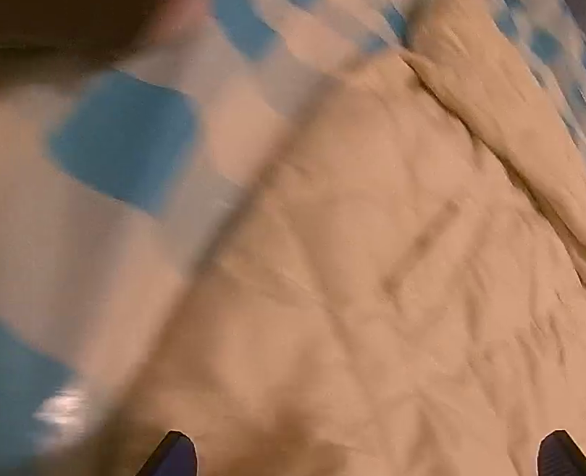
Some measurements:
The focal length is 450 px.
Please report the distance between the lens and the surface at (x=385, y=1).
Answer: It's roughly 14.6 inches from the lens.
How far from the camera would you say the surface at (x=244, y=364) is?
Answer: Roughly 5.6 inches.
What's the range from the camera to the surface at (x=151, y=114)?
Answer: Approximately 5.9 inches.
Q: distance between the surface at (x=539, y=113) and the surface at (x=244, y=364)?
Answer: Just about 17.8 inches.
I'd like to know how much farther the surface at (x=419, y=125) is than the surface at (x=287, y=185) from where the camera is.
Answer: About 3.3 inches further away.
